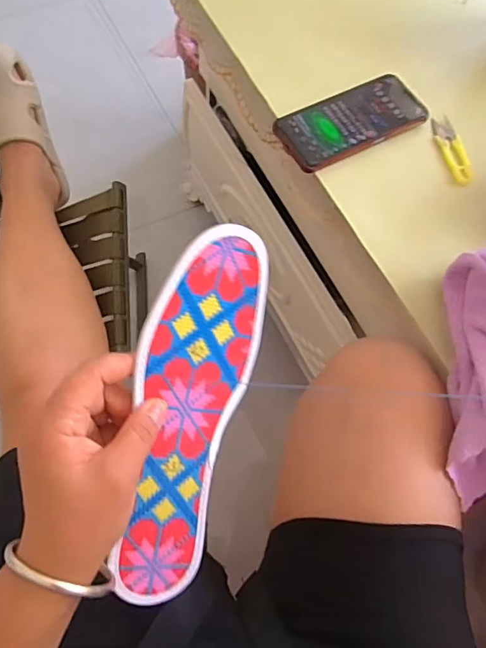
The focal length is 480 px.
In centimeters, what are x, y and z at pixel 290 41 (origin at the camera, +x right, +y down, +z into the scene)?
(5.4, -33.0, 57.7)

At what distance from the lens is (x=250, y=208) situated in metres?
0.764

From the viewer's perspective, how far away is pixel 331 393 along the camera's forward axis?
44.4 cm

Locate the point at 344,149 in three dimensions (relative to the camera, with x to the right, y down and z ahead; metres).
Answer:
(0.108, -0.187, 0.530)

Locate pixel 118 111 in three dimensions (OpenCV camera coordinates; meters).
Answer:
(-0.303, -0.513, 1.171)

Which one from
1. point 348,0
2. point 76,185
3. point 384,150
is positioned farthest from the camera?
point 76,185

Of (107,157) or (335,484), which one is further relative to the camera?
(107,157)

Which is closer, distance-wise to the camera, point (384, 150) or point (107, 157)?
point (384, 150)

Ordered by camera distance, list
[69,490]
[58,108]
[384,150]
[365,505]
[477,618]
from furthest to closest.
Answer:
[58,108] → [477,618] → [384,150] → [365,505] → [69,490]

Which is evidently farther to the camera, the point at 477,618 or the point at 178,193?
the point at 178,193

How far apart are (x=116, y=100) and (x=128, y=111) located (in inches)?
1.94

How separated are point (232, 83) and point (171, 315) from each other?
444 millimetres

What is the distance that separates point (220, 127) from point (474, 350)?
538mm

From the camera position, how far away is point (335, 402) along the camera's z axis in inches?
17.26

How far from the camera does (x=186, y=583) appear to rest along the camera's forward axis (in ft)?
1.084

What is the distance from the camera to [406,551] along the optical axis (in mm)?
399

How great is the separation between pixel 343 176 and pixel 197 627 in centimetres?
44.8

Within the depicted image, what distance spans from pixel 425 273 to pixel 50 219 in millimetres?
538

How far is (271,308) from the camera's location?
83.2 centimetres

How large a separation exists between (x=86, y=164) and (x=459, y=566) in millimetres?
1023

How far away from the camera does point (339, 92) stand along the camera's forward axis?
0.561 meters

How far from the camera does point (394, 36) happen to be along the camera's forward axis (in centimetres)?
60.8

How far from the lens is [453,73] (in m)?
0.595
